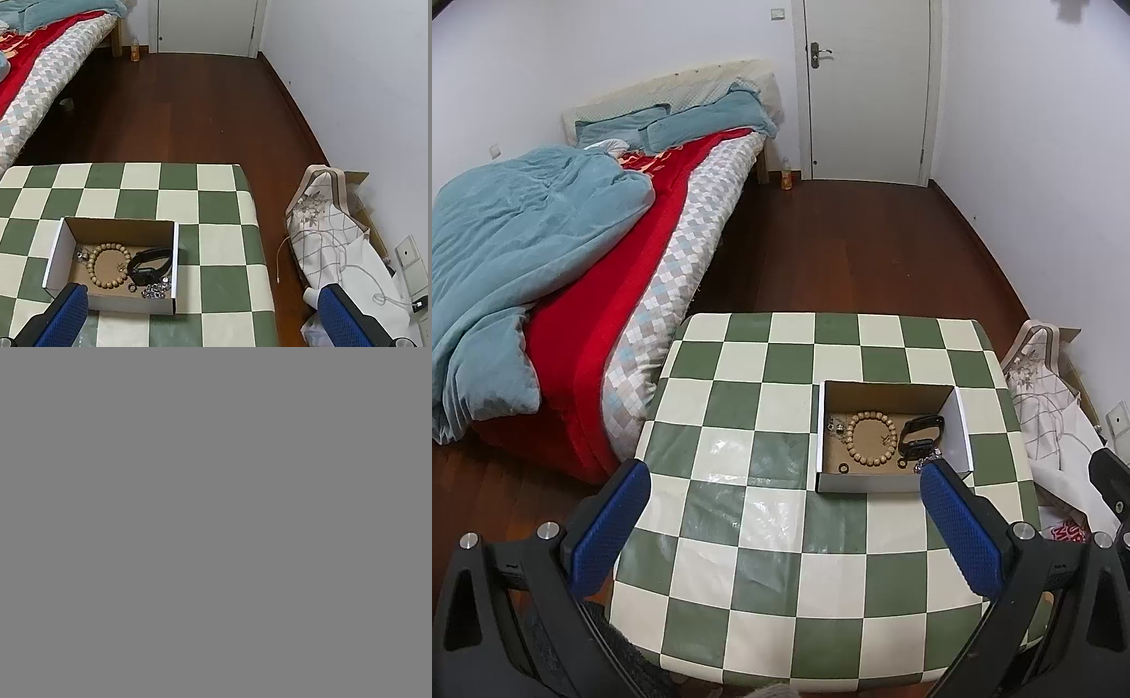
shallower of the open cardboard box at column 56, row 256 and the spot at pixel column 375, row 34: The open cardboard box at column 56, row 256.
the green-and-white checked table at column 205, row 342/the patterned bag at column 328, row 242 farther from lens: The patterned bag.
camera depth of the spot at pixel column 386, row 272: 69 cm.
depth to the spot at pixel column 54, row 216: 46 cm.
the spot at pixel column 206, row 228 z distance from camera: 48 cm.
the spot at pixel column 149, row 90 depth from viewpoint: 172 cm.
the patterned bag at column 328, row 242 distance from the green-and-white checked table at column 205, row 342: 57 cm.
the open cardboard box at column 56, row 256 → the spot at pixel column 298, row 158 length: 126 cm.
